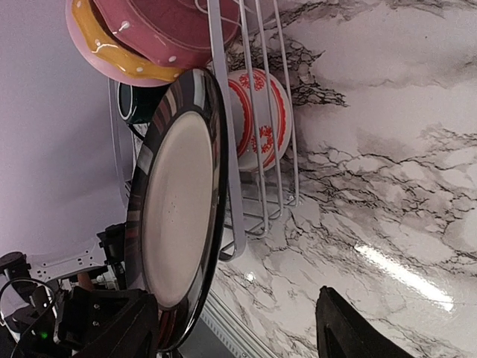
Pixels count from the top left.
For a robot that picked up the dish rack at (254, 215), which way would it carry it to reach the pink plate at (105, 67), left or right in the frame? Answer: left
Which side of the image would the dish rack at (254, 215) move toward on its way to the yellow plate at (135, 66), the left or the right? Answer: left
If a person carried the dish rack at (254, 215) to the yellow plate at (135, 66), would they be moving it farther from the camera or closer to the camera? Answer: closer
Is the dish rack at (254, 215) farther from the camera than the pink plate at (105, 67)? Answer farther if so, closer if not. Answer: farther
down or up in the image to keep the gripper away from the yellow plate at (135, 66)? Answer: down
